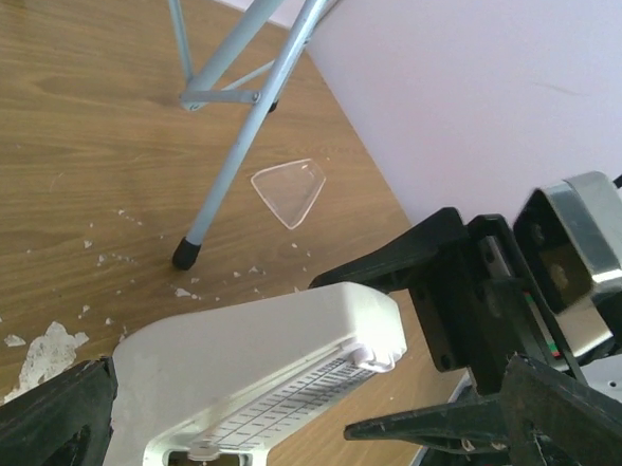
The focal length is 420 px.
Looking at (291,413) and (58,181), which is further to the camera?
(58,181)

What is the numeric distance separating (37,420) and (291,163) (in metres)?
0.520

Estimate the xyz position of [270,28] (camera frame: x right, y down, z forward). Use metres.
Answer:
(-0.075, -0.379, 0.762)

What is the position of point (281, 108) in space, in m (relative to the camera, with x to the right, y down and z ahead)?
(-0.045, -0.193, 0.640)

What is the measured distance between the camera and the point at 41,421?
0.227 ft

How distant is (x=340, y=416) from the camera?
40.7cm

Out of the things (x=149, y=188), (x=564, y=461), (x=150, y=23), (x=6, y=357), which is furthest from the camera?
(x=150, y=23)

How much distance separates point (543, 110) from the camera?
677 millimetres

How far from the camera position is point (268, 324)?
0.626ft

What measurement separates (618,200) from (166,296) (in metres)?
0.304

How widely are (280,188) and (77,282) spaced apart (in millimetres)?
282

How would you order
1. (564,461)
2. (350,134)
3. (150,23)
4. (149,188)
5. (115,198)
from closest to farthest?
(564,461), (115,198), (149,188), (150,23), (350,134)

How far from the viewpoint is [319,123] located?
70.9cm

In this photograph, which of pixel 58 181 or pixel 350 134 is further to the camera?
pixel 350 134

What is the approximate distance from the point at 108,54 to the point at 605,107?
690mm

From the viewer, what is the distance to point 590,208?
0.466 feet

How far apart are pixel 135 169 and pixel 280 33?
0.525m

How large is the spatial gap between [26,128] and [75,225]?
91mm

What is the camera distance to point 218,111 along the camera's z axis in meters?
0.517

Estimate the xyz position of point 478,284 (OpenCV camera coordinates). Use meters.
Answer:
(0.081, 0.025, 0.201)

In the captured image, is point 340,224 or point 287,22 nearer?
point 340,224

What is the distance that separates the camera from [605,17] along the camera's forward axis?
61.4cm

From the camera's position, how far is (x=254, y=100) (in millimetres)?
322
